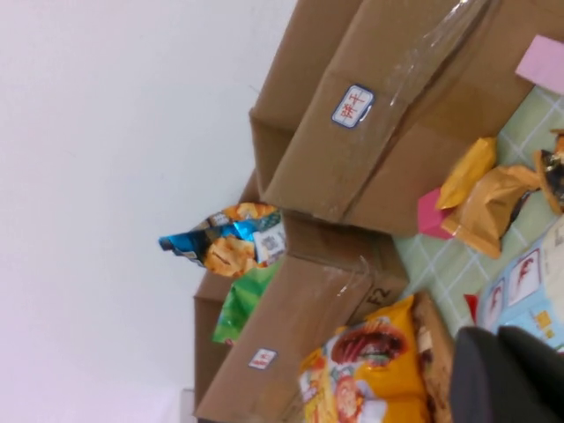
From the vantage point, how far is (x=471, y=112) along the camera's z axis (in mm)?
502

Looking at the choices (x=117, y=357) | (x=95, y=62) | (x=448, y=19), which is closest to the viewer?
(x=448, y=19)

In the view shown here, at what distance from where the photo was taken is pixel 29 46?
0.612 metres

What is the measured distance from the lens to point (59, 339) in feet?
2.906

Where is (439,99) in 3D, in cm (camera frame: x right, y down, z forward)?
(14.3, -11.2, 48.4)

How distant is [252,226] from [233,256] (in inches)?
1.84

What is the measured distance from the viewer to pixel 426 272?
57.3 cm

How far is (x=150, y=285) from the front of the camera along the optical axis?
85.6 centimetres

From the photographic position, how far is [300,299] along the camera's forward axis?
581 millimetres

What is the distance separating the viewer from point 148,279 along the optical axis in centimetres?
84.7

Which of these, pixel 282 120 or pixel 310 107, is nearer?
pixel 310 107

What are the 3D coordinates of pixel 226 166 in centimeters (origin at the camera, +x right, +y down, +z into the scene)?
(-7.6, -7.9, 75.0)

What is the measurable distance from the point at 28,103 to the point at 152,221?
226 millimetres

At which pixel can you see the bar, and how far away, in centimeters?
[434,345], 50.6 centimeters

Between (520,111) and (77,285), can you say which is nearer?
(520,111)

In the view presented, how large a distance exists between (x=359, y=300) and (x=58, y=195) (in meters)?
0.429

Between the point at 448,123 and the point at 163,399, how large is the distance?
2.566ft

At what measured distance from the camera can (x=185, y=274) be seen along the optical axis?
85.9 centimetres
